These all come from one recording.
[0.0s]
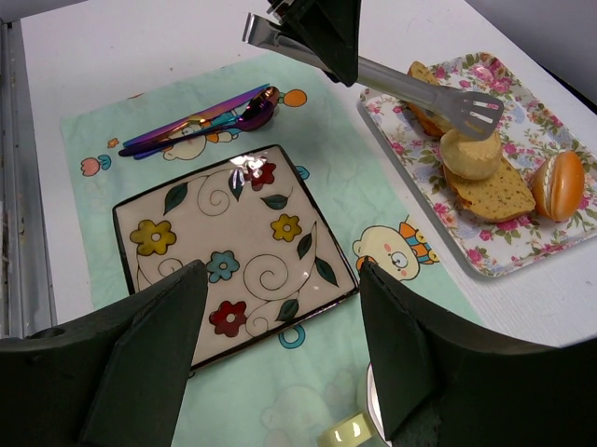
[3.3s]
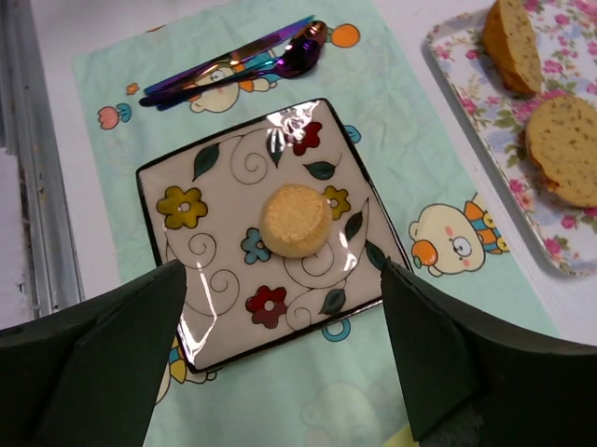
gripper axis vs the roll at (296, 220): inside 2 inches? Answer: no
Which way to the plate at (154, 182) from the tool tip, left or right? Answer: left
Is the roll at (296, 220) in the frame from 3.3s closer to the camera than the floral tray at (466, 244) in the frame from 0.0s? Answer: yes
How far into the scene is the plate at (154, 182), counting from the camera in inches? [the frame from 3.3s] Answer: 14.3 inches
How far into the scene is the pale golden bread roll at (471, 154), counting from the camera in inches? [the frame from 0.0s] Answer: 14.8 inches
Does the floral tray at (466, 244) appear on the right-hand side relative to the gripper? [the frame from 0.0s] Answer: yes
